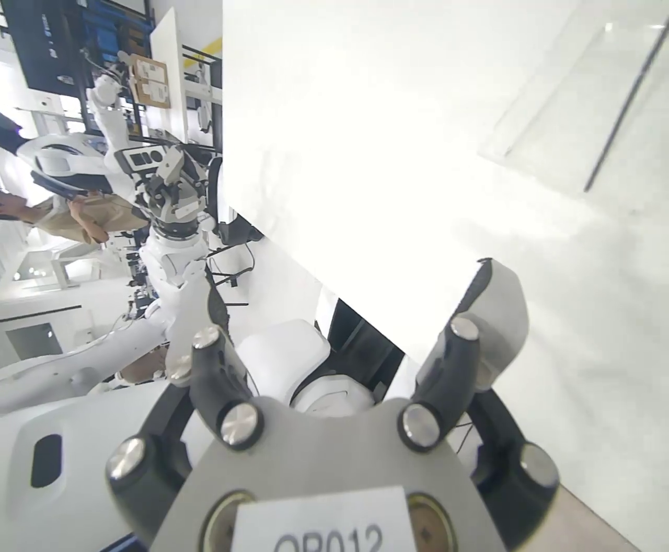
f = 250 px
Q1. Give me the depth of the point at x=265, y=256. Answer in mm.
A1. 2354

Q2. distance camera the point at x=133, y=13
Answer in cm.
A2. 341.1

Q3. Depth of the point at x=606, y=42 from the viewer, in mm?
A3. 147

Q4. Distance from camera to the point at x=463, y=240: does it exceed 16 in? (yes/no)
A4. No.

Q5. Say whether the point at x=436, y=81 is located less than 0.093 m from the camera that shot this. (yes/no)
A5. No.

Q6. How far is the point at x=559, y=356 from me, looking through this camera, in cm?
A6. 18.6

